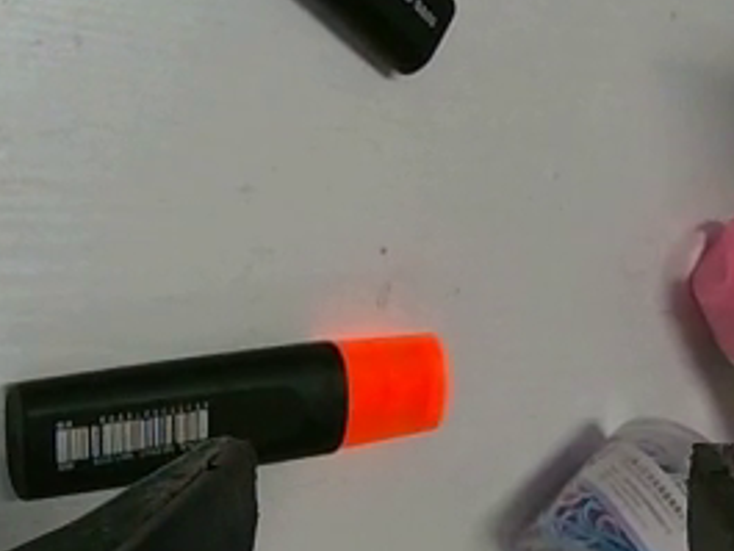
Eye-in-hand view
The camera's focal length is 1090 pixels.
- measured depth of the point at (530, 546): 31.4 centimetres.
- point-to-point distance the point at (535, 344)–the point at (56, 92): 15.7 centimetres.
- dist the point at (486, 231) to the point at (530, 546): 9.4 centimetres.
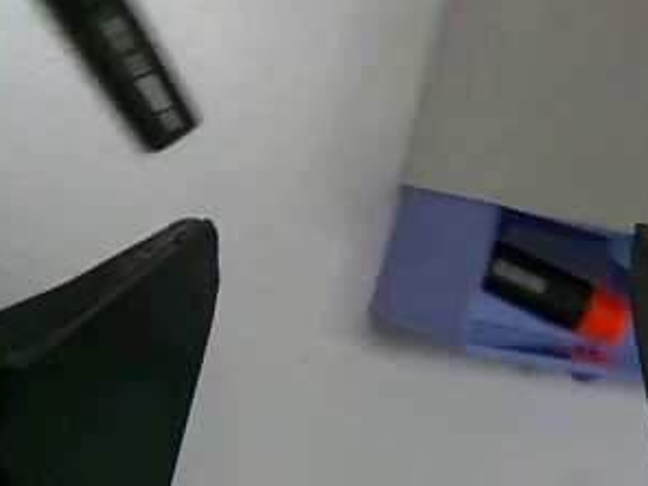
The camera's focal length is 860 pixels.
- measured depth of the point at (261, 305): 38.8 centimetres.
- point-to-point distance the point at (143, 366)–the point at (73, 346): 2.3 centimetres.
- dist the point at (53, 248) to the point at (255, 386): 10.6 centimetres.
